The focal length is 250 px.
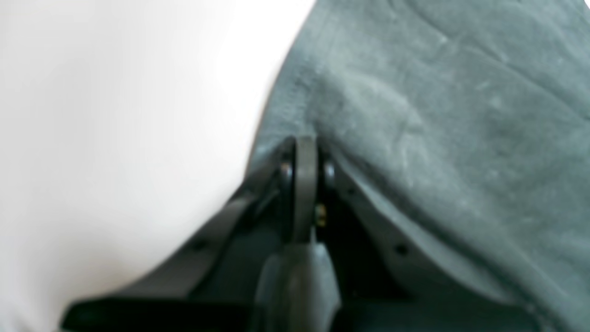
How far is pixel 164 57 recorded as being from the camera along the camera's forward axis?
0.113 meters

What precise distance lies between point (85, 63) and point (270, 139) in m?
0.088

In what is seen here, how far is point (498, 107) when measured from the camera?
0.124 m

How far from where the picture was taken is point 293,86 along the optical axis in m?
0.116

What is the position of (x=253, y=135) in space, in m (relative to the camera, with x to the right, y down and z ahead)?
(-0.021, -0.015, 0.115)

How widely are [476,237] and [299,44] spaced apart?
12.8 centimetres

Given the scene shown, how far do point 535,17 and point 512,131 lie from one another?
0.193ft

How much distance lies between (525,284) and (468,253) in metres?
0.033

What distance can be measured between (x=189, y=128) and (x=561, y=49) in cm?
18.8

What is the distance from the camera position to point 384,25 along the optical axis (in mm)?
123

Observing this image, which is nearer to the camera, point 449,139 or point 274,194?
point 274,194

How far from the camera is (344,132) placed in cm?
12.0

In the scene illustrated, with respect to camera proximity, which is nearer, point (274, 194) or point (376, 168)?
point (274, 194)

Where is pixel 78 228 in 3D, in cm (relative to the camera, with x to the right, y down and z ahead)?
(-9.6, 2.6, 10.7)

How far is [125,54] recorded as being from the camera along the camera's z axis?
11.1 centimetres

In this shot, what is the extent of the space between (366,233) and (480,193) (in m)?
0.093

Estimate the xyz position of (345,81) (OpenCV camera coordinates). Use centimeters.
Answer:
(2.1, -4.1, 11.9)

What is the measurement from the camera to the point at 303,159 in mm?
103

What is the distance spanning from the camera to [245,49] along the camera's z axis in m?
0.116

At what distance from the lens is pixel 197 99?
0.113 metres
